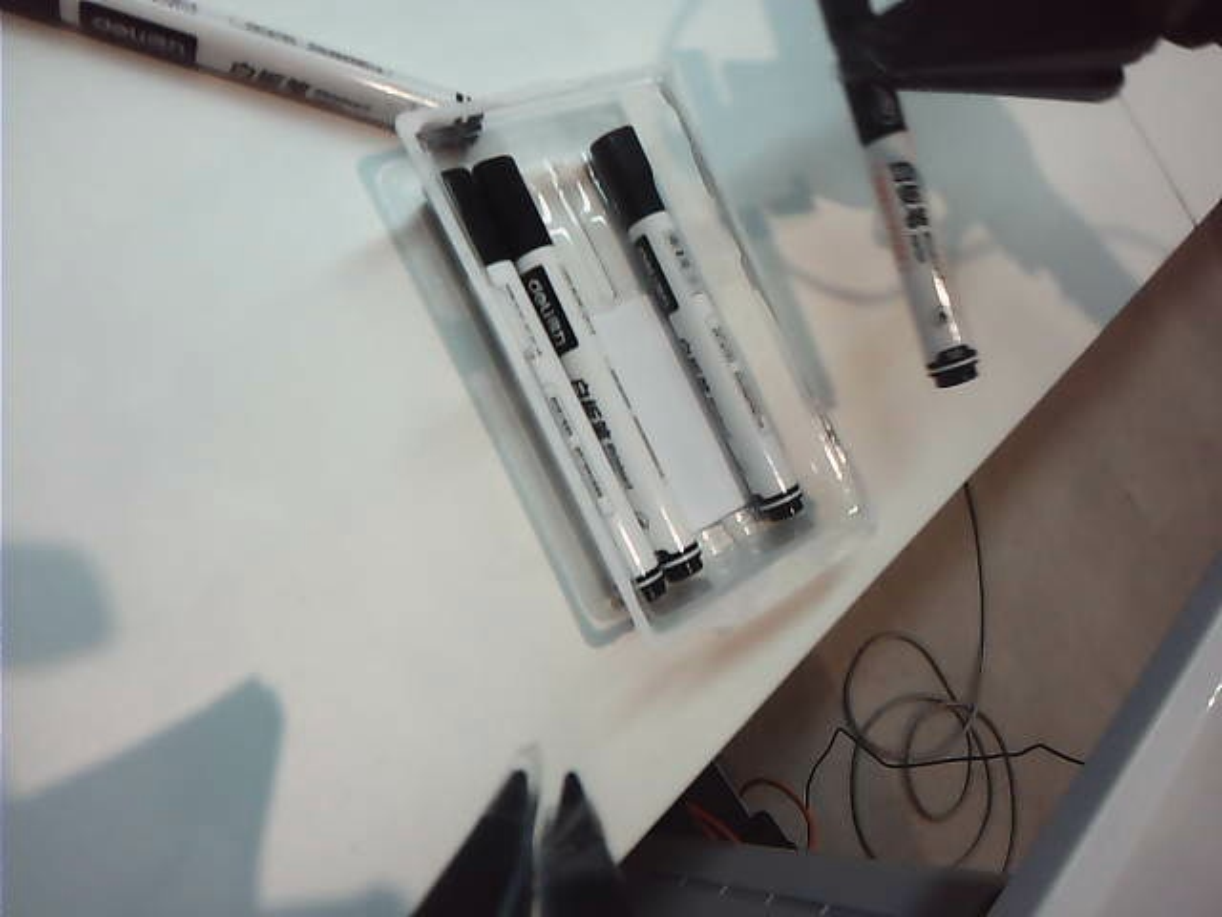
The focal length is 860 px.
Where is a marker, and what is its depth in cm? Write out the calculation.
Pixel: (617, 157)
Endpoints: (606, 134), (788, 517)
Span in pixels = sqrt((788 - 606)^2 + (517 - 134)^2) = 424 px
True span: about 14.1 cm
Distance from the camera = focal length * true span / span in pixels = 860 * 14.1 / 424 = 28.6 cm
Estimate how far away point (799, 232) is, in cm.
34.1
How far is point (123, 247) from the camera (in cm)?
22.6
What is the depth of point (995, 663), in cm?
139.8
